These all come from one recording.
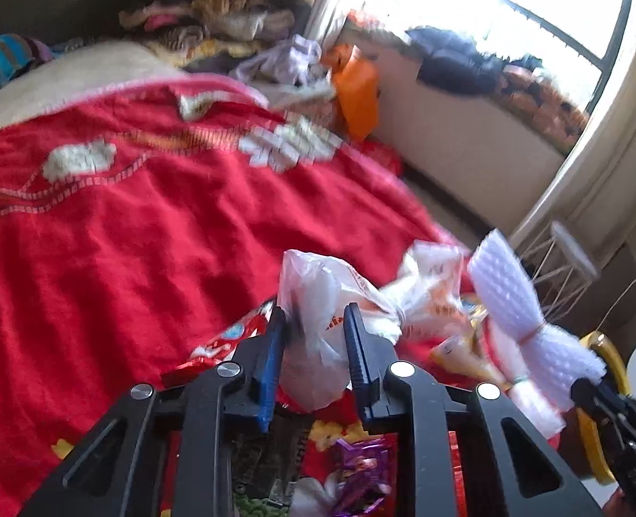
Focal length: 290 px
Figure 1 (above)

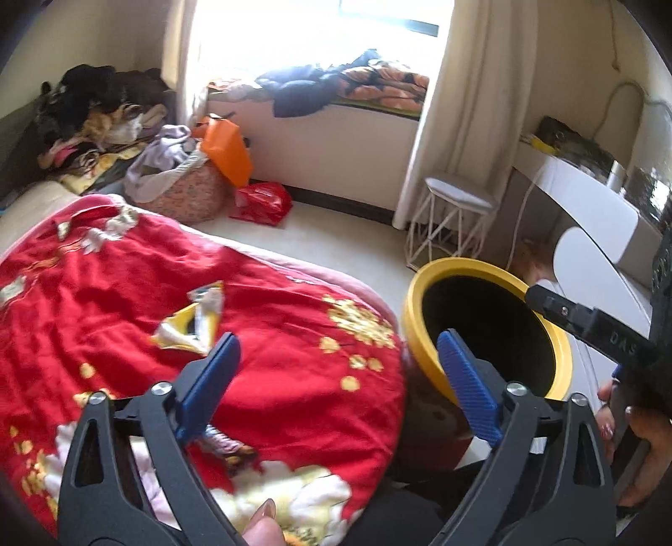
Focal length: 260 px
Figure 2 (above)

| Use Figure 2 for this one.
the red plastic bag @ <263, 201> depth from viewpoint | 1342 mm |
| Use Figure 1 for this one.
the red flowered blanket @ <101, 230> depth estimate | 183 mm |
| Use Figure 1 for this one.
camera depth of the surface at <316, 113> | 1178 mm |
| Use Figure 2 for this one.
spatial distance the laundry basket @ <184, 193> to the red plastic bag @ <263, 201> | 438 mm |
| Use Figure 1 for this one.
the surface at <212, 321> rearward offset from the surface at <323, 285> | 61 mm |
